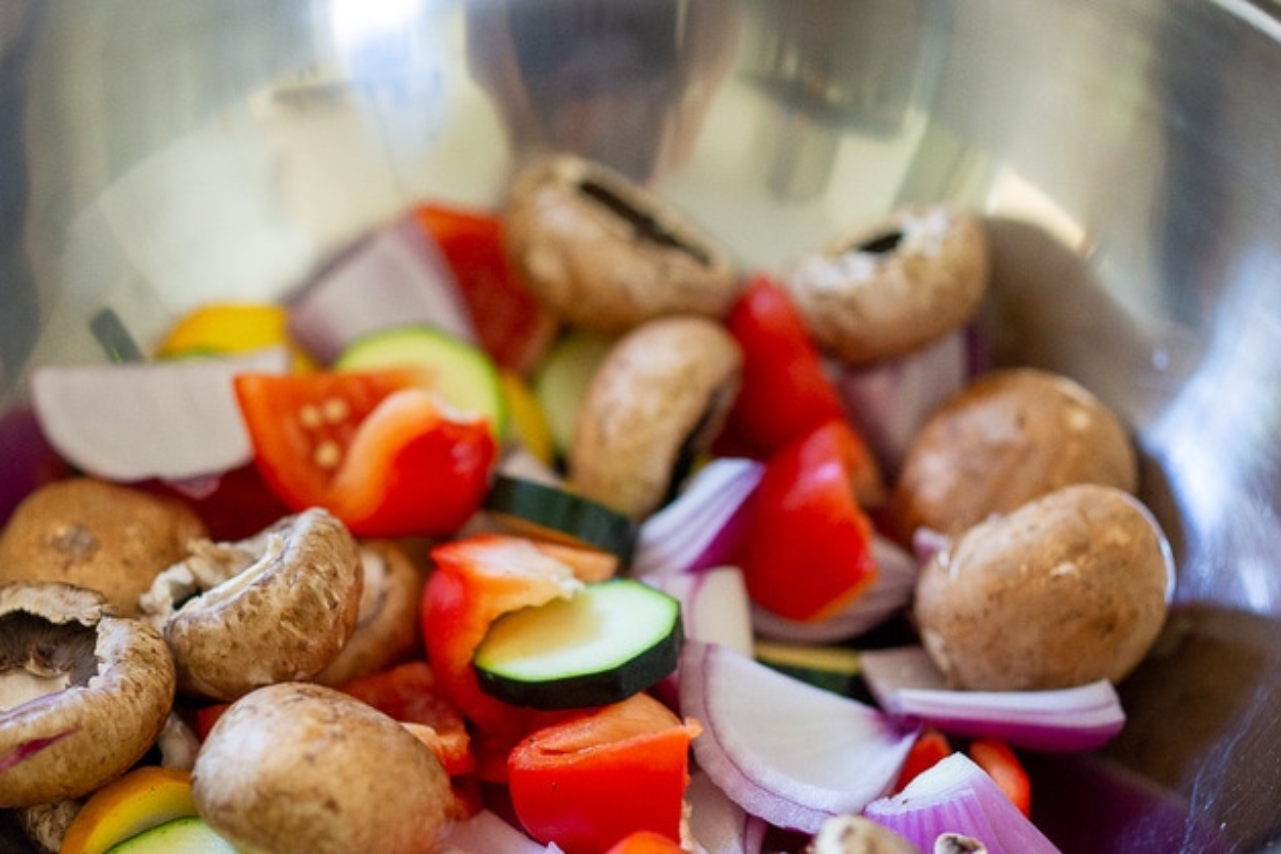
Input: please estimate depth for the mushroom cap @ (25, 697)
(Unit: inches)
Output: 13 in
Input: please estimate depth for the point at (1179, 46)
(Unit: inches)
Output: 15 in
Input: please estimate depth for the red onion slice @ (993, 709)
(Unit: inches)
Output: 14 in
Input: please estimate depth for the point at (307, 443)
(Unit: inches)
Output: 15 in
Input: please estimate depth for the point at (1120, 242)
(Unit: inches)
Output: 16 in
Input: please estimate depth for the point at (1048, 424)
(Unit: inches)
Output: 15 in
